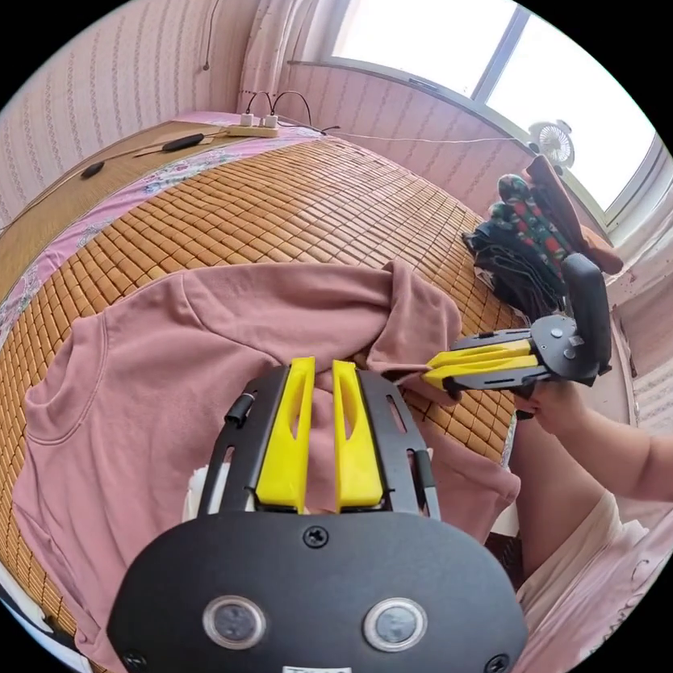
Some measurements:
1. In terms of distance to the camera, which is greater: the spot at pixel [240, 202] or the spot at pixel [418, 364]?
The spot at pixel [240, 202].
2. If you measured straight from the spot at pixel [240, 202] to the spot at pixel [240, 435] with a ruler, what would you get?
0.471 m.
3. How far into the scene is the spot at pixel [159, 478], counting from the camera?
0.144 m.
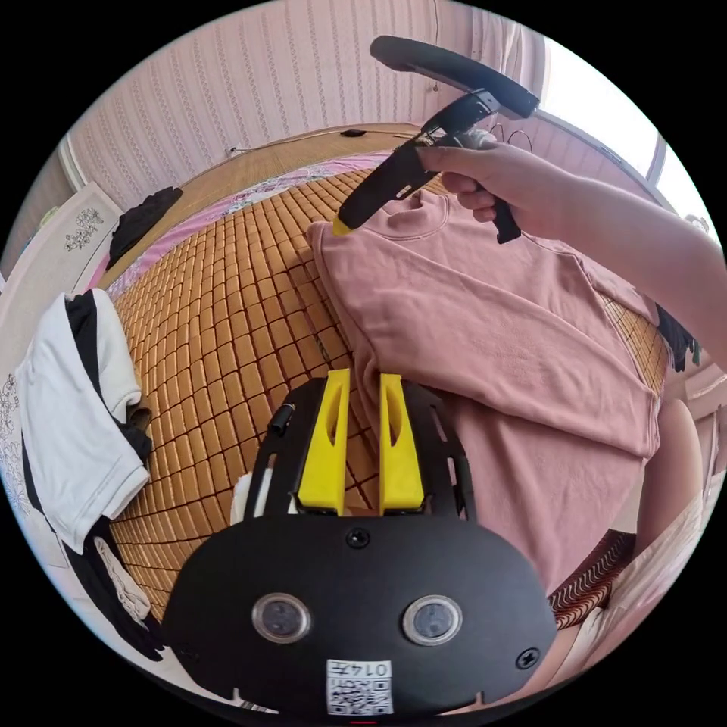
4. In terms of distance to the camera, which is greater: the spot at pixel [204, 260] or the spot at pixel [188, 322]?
The spot at pixel [204, 260].
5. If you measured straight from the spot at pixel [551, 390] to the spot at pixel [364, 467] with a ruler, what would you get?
0.214 m.
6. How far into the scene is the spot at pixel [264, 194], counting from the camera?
0.385 m.
